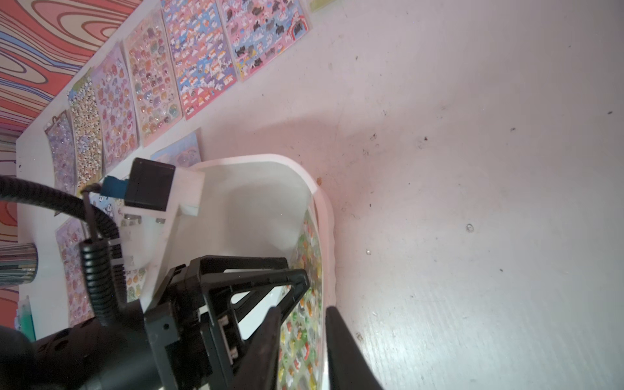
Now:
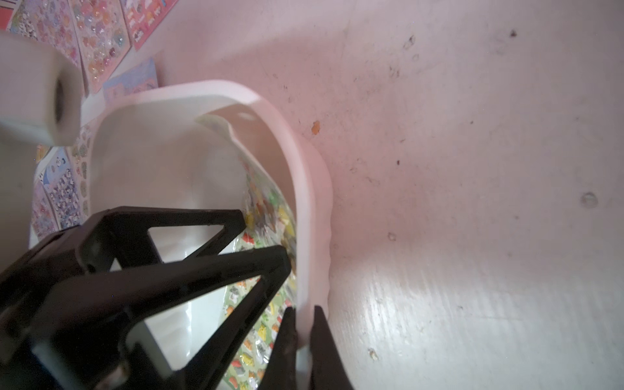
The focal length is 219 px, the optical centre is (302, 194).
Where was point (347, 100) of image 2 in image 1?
[338, 166]
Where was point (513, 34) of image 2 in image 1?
[425, 139]
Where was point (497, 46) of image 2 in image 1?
[419, 144]
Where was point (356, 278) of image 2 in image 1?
[346, 282]
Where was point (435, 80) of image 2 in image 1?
[388, 159]
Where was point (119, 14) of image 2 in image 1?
[175, 95]
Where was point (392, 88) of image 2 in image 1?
[365, 161]
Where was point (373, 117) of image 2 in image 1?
[354, 177]
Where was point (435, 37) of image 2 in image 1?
[387, 136]
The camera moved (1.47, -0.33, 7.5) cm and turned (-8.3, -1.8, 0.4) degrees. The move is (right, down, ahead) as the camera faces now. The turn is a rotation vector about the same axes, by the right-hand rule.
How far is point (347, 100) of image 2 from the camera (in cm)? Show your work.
Match in image 1: (338, 166)
Lens distortion: small, but non-square pixels can throw off triangulation
Depth by eye ≈ 13.3 cm
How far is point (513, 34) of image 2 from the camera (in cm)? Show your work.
Match in image 1: (425, 139)
Lens distortion: small, but non-square pixels can throw off triangulation
Depth by eye ≈ 9.9 cm
